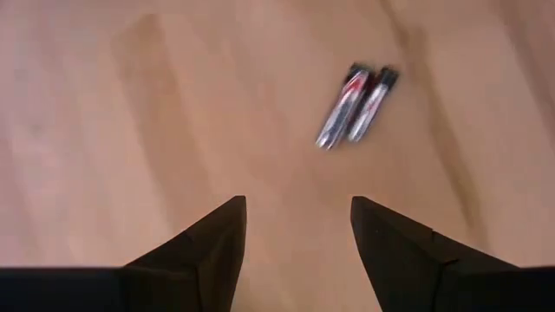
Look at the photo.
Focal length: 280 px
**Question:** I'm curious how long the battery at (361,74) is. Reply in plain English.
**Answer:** The overall length of the battery at (361,74) works out to 52 mm.

